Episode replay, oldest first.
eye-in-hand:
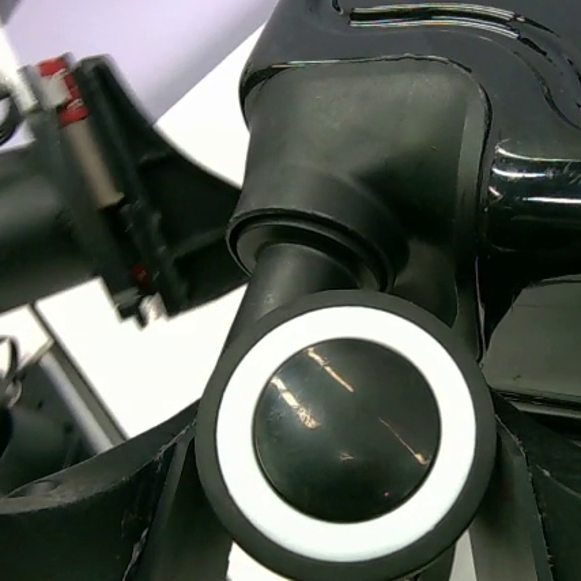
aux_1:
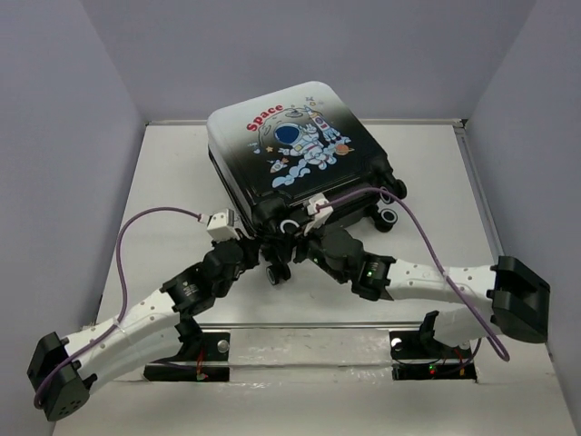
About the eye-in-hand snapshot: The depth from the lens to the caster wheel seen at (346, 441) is 10.0cm.
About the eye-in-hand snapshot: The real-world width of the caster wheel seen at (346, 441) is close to 5.9cm.
